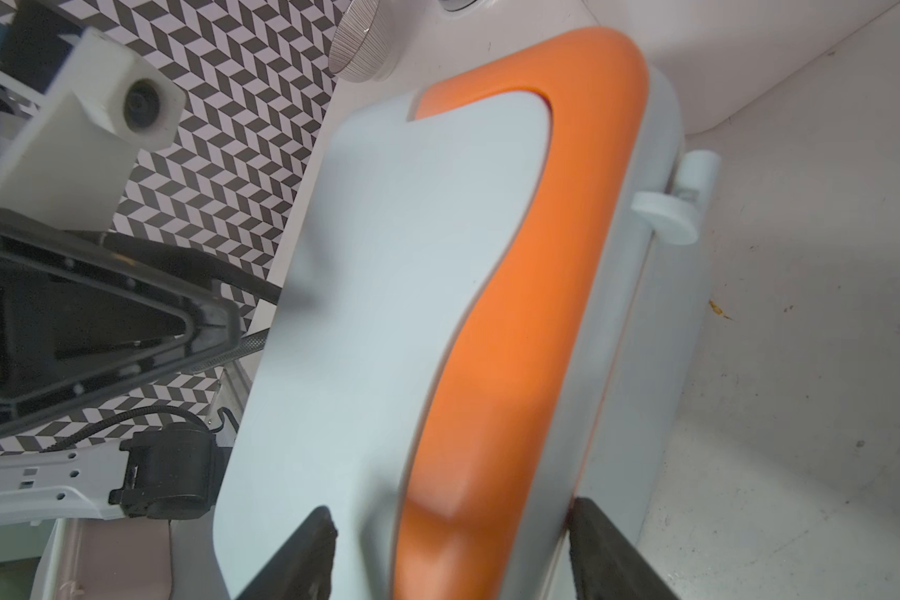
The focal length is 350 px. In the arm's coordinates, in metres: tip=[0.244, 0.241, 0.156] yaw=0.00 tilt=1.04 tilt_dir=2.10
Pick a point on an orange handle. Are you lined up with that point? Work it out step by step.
Orange handle: pixel (543, 265)
Spot straight below the gripper: (429, 522)
Gap right in the image ≈ 0.043 m
Gap up in the image ≈ 0.053 m
Image right, in the arm's axes = (cos(yaw), sin(yaw)) = (cos(0.00), sin(0.00)) = (1.000, 0.000)
Image up, in the arm's axes = (-sin(yaw), cos(yaw)) = (0.000, 1.000)
Move = gap right × image right + gap up × image up = 0.043 × (1.000, 0.000) + 0.053 × (0.000, 1.000) = (0.043, 0.053) m
New position = tip + move = (0.244, 0.241) + (0.043, 0.053) = (0.287, 0.294) m
Length of the move = √(0.043² + 0.053²) = 0.068 m
Lined up (within 0.02 m)? 0.068 ≥ 0.02, so no
